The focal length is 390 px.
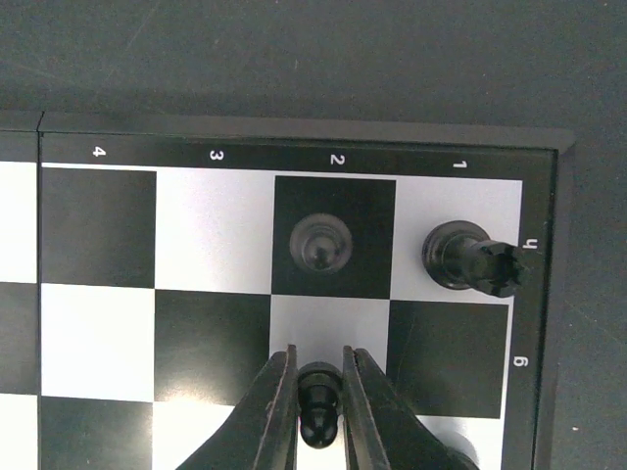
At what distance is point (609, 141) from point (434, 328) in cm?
7.8

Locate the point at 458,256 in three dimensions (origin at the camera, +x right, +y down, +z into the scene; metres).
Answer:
(0.034, 0.004, 0.086)

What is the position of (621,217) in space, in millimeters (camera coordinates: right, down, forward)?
(94, -6, 114)

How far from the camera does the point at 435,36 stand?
0.366ft

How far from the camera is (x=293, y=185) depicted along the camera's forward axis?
10.0 centimetres

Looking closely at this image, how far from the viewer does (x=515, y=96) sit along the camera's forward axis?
0.368 feet

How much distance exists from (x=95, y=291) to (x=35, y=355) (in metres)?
0.025

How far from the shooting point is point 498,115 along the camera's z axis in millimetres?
113

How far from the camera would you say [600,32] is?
0.111 m

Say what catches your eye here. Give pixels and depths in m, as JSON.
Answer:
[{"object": "black pawn", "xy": [318, 403], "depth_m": 0.088}, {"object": "board", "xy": [99, 230], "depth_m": 0.102}, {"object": "black rook", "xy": [470, 258], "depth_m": 0.077}]

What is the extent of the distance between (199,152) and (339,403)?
0.237 feet

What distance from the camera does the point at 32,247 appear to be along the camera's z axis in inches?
4.05

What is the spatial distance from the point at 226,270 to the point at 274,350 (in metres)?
0.025

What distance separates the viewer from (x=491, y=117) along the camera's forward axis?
0.113m

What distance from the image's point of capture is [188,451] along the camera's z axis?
10.5 centimetres
